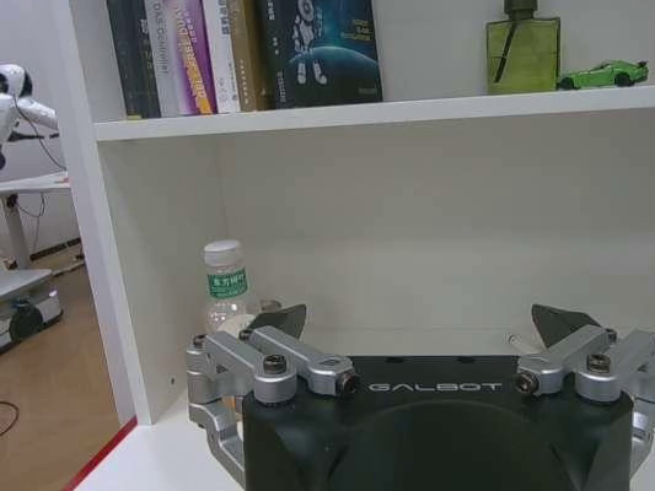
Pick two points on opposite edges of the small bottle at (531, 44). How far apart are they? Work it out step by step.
Physical span ≈ 9.0 cm
Edge pixels: (487, 44), (559, 44)
Apparent span = 559 − 487 = 72 px
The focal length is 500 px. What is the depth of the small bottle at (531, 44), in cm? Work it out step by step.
Distance from the camera = focal length × physical span / apparent span = 500 × 9.0 / 72 = 62.5 cm
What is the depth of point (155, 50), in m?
0.542
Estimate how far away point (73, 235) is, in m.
3.691
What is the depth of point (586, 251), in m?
0.705
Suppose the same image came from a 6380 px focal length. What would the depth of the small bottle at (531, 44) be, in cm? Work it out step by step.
Distance from the camera = focal length × physical span / apparent span = 6380 × 9.0 / 72 = 797.5 cm
